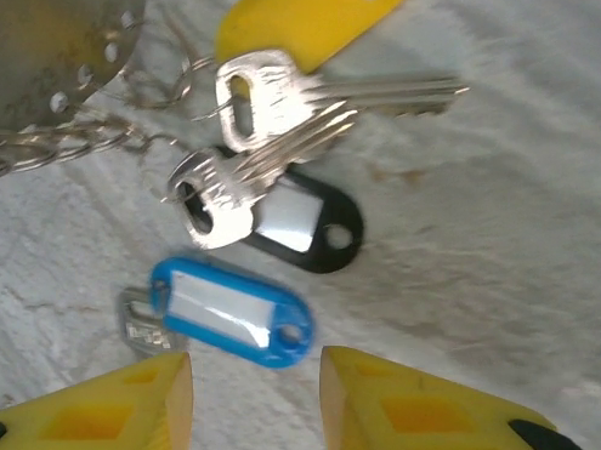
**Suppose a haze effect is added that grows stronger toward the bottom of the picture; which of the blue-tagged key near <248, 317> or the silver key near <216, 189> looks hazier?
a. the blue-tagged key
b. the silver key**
a. the blue-tagged key

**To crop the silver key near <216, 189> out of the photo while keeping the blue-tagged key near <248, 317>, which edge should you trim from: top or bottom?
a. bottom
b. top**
b. top

